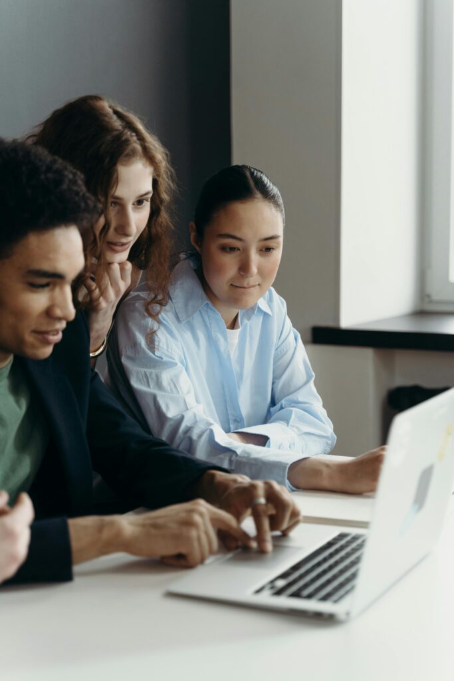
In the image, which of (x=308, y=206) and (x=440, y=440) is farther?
(x=308, y=206)

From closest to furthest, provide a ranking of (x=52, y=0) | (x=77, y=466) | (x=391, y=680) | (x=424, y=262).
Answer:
(x=391, y=680)
(x=77, y=466)
(x=52, y=0)
(x=424, y=262)

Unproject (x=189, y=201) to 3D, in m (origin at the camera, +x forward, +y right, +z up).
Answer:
(2.78, -0.11, 0.43)

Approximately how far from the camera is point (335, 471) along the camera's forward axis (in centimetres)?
144

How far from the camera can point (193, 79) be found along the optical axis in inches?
109

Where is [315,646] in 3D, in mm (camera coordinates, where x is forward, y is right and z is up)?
(857, 84, -290)

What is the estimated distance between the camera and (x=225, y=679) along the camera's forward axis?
0.80 m

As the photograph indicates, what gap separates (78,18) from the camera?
2.28 metres

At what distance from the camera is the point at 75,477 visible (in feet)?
4.44

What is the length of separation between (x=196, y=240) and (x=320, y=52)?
113cm

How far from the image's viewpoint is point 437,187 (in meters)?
3.15

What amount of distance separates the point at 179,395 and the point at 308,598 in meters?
0.74

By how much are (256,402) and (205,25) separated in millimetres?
1443

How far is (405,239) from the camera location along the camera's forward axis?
3107 mm

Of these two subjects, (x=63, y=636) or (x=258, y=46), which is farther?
(x=258, y=46)

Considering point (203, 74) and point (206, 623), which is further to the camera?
point (203, 74)

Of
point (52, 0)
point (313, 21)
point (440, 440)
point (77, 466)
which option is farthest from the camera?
point (313, 21)

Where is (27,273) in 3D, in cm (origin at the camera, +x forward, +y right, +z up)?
(113, -25, 8)

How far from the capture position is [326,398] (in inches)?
111

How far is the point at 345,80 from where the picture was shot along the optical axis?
106 inches

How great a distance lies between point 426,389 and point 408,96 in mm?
993

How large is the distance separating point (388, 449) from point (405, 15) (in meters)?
2.46

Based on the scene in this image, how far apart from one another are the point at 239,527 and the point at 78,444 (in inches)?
13.2
